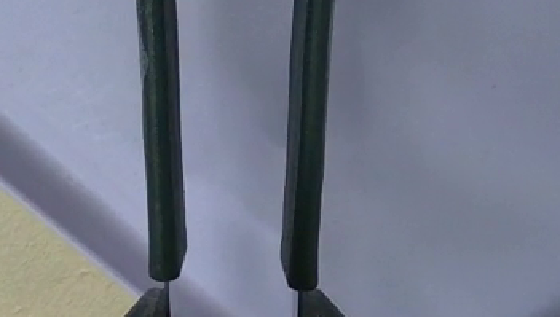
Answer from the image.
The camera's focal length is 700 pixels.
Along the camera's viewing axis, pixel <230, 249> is 187 millimetres out.
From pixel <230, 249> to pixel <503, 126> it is 77 millimetres.
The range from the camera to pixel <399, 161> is 179 millimetres.
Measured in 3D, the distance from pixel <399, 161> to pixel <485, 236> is 35 millimetres.
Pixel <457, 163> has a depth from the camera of 181 millimetres.
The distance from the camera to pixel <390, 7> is 162 millimetres.
